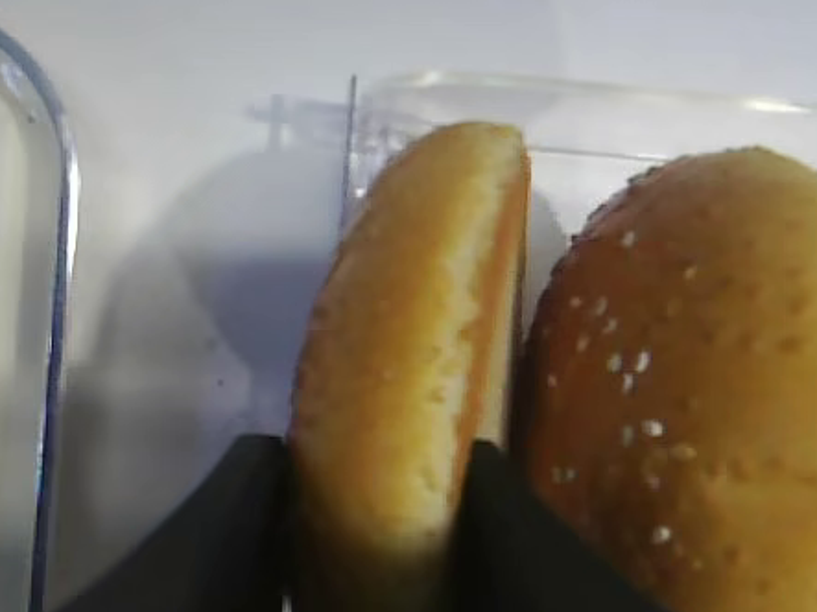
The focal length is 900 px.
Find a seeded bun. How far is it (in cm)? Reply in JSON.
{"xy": [406, 353], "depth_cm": 10.1}
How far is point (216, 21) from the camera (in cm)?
18.7
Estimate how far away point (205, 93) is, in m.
0.187
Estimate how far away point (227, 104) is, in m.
0.188
